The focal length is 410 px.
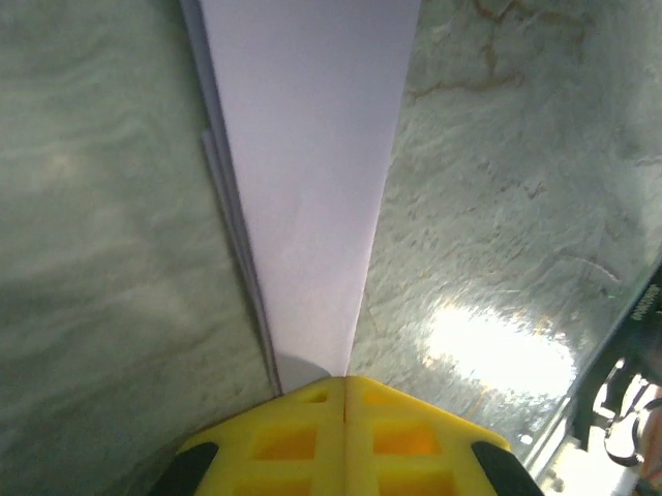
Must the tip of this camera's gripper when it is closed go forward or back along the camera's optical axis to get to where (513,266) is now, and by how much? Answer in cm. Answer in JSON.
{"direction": "forward", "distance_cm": 4.6}

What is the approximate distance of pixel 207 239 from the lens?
0.207 feet

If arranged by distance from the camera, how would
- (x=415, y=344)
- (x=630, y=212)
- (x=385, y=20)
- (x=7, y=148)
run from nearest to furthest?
(x=7, y=148), (x=385, y=20), (x=415, y=344), (x=630, y=212)

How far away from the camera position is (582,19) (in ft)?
0.406

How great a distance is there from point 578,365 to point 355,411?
8.66 inches

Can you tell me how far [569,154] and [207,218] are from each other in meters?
0.136

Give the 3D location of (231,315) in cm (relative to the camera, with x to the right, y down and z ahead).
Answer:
(-1.8, 1.2, 7.0)

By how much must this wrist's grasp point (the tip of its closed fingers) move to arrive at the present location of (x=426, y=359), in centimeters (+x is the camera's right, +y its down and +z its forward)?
(2.5, -0.3, 2.5)

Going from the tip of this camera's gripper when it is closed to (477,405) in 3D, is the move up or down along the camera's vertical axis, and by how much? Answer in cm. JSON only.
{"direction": "down", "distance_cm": 2.4}

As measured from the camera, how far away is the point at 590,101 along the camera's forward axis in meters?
0.144

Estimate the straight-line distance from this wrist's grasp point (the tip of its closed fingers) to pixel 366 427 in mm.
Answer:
26

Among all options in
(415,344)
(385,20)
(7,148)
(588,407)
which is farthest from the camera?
(588,407)

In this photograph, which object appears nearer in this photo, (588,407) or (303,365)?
(303,365)

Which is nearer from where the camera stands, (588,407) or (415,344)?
(415,344)

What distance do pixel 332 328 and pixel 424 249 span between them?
0.032 metres

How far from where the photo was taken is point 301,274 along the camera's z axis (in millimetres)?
77

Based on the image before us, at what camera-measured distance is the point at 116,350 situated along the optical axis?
0.059m

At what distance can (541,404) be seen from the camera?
20.7 cm

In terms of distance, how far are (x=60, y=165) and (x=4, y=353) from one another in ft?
0.080

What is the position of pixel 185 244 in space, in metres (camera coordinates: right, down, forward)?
(-0.023, -0.001, 0.061)

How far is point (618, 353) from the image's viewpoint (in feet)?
0.911

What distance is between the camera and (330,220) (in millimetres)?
79

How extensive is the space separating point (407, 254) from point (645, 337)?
0.285 meters

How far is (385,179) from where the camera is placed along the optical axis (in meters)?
0.086

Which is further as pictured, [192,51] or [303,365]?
[303,365]

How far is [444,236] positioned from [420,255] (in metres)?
0.010

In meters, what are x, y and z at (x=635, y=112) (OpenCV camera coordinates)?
(0.134, -0.061, 0.179)
